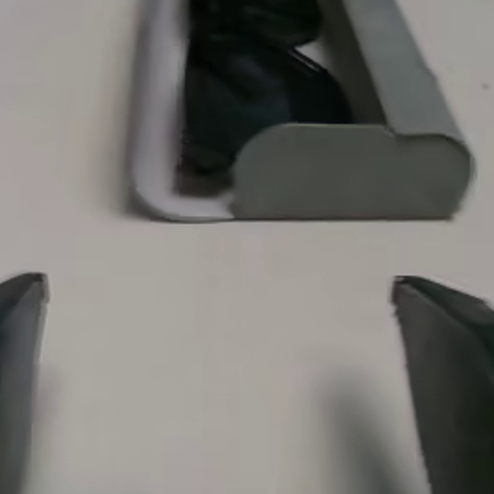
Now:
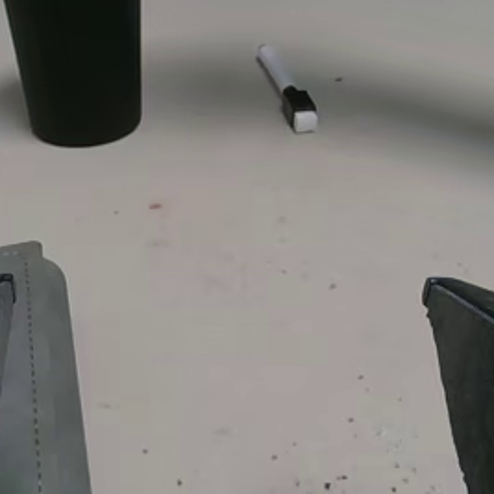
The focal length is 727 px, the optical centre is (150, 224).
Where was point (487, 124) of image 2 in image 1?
out of view
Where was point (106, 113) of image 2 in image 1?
out of view
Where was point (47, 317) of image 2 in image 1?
out of view
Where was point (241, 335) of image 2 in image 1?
out of view
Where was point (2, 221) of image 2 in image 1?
out of view
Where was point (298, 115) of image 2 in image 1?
out of view
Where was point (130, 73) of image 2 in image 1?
out of view
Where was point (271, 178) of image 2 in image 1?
out of view
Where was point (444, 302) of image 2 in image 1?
on the gripper
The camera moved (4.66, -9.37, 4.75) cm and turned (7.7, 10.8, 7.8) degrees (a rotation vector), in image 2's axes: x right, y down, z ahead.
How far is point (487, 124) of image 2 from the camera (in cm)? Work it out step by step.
Same point in image 1: out of view, so can't triangulate
Depth by eye ≈ 36.3 cm
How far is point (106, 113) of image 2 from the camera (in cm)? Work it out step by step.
Same point in image 1: out of view, so can't triangulate
Depth by eye ≈ 36.3 cm
